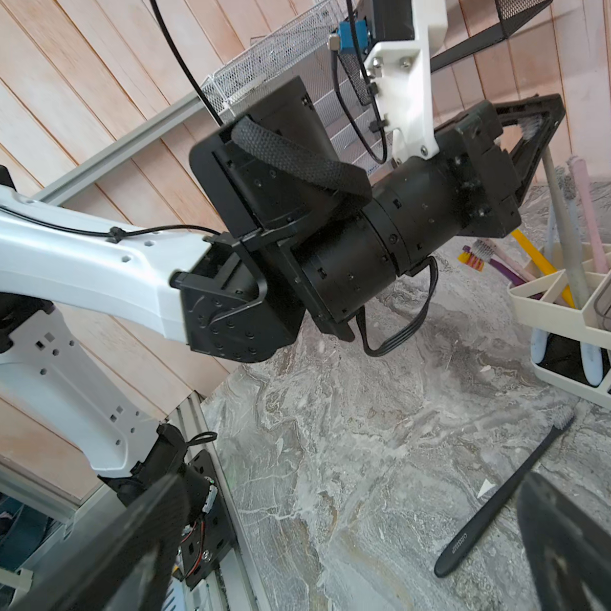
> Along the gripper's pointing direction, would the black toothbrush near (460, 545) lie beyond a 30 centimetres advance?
No.
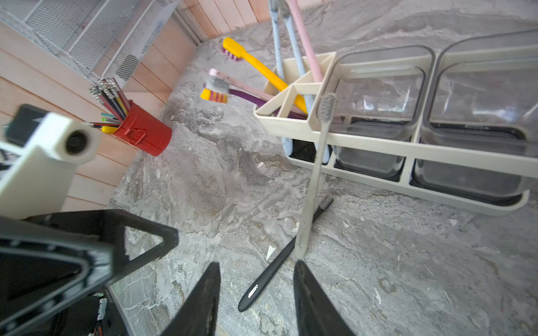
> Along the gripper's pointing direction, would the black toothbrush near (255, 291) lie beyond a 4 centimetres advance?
Yes.
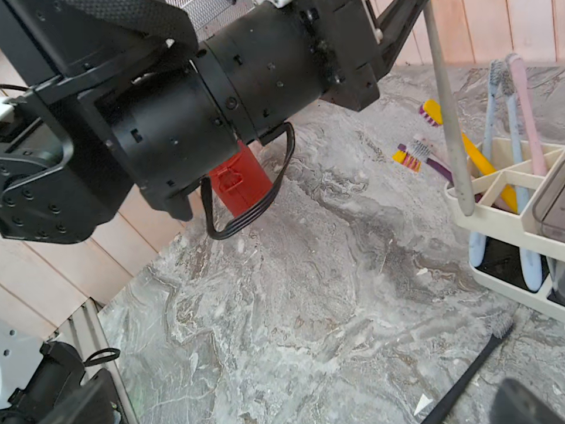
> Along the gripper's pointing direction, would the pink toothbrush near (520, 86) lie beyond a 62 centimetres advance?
No.
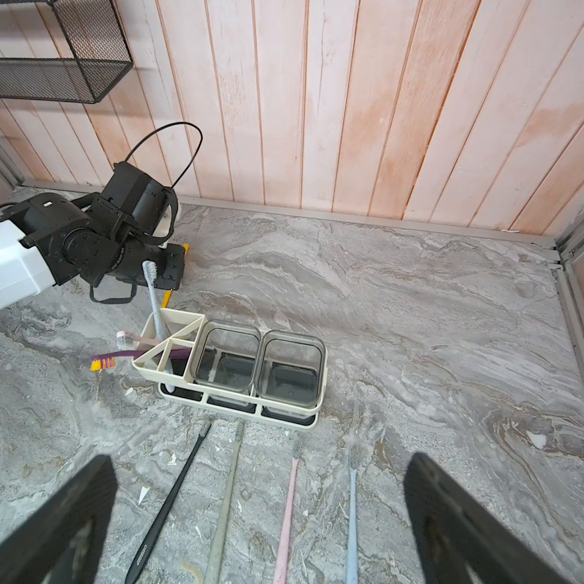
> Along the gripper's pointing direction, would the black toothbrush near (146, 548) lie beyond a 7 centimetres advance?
Yes.
